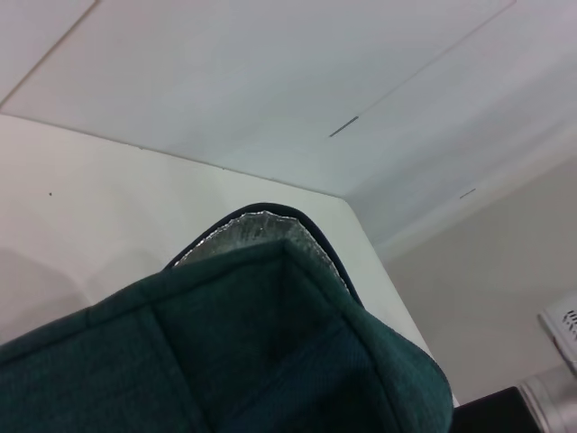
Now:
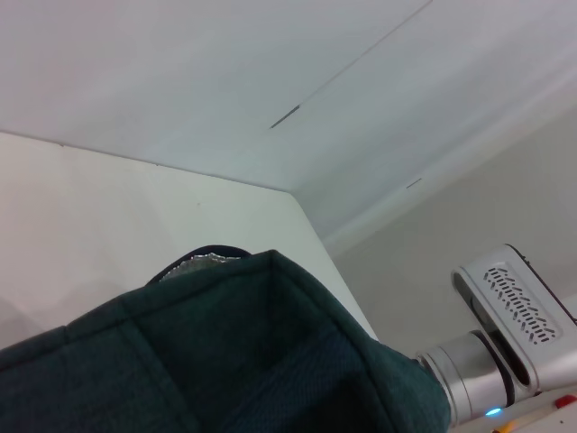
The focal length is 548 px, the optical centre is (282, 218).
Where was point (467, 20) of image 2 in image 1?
[528, 35]
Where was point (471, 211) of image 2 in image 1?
[527, 223]
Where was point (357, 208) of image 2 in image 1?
[410, 216]
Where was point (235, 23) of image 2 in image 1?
[303, 39]
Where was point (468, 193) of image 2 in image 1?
[525, 205]
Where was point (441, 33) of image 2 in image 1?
[501, 47]
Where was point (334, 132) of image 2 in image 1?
[391, 141]
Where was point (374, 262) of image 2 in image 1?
[425, 271]
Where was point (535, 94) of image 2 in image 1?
out of view
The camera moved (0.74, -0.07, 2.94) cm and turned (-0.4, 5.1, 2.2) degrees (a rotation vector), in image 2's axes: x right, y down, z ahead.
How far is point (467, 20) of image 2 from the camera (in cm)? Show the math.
In image 1: (528, 35)
Lens distortion: small
With the camera's turn undone = (528, 35) rotated by (0.4, -5.1, -2.2) degrees = (465, 29)
Disparity in y = 29 - 20 = 9 px, too small to triangulate
Depth by eye ≈ 62.8 cm
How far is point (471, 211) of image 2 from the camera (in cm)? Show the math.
In image 1: (527, 223)
Lens distortion: small
With the camera's turn undone = (527, 223) rotated by (0.4, -5.1, -2.2) degrees = (471, 211)
Disparity in x = 471 - 471 = 0 px, too small to triangulate
Depth by eye ≈ 142.6 cm
